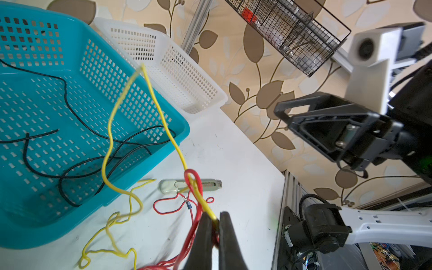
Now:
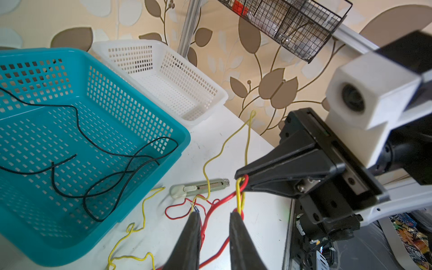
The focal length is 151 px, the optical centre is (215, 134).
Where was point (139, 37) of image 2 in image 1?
[144, 25]
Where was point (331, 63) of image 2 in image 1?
[327, 82]
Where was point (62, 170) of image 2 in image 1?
[39, 144]
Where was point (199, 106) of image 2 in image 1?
[197, 104]
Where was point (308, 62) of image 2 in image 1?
[309, 76]
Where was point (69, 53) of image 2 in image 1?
[68, 21]
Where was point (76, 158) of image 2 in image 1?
[57, 134]
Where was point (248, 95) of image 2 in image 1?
[246, 102]
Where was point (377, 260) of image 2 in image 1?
out of view
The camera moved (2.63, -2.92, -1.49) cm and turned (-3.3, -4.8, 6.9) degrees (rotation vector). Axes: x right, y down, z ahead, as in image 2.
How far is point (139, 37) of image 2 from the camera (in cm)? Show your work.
Same point in image 1: (144, 25)
Lens distortion: small, but non-square pixels can throw off triangulation
Depth by eye ≈ 53.7 cm
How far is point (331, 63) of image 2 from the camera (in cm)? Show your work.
Same point in image 1: (327, 82)
Lens distortion: small, but non-square pixels can throw off triangulation
Depth by eye ≈ 50.8 cm
